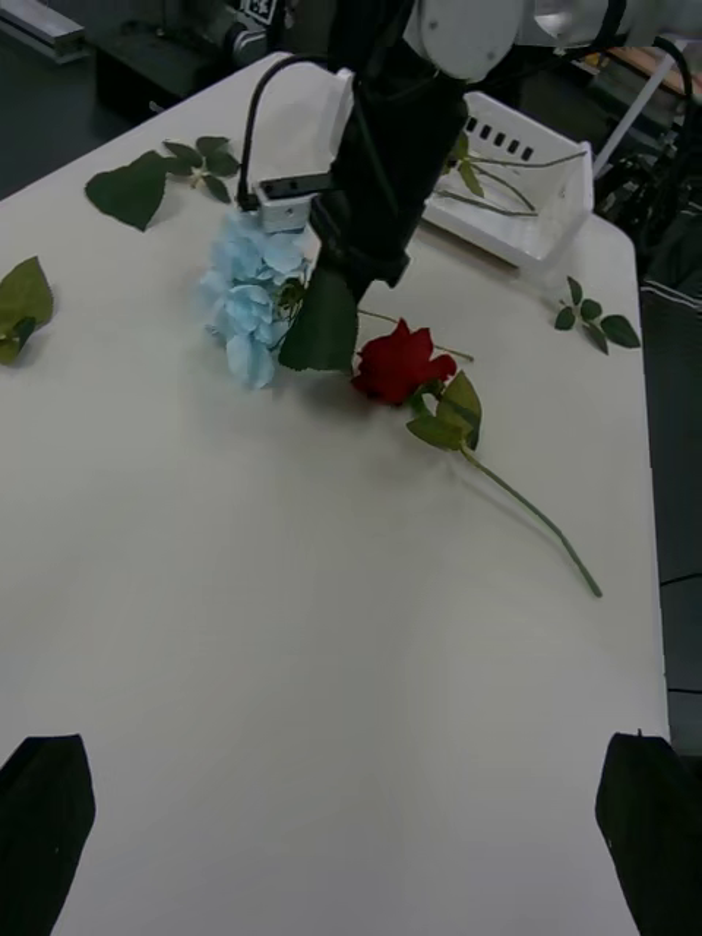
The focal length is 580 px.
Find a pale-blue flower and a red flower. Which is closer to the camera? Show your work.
Pale-blue flower: pixel (249, 294), depth ≈ 45.5 cm
Red flower: pixel (398, 361), depth ≈ 51.0 cm
Comparison: 45.5 < 51.0
Closer: pale-blue flower
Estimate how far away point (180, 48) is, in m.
2.160
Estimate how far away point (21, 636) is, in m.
0.334
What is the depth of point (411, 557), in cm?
45.9
